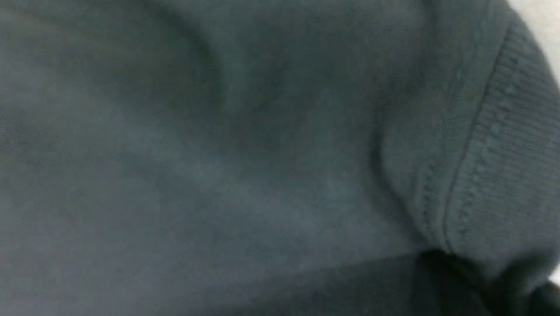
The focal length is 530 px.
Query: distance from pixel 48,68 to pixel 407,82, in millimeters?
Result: Straight line: 68 millimeters.
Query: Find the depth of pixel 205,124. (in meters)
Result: About 0.101 meters from the camera.
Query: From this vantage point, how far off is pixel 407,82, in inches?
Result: Around 3.7 inches.
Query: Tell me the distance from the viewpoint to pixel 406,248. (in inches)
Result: It's about 4.0 inches away.
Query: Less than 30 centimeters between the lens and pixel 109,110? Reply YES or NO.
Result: YES
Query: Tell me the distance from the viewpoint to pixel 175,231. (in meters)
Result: 0.106 meters, roughly.
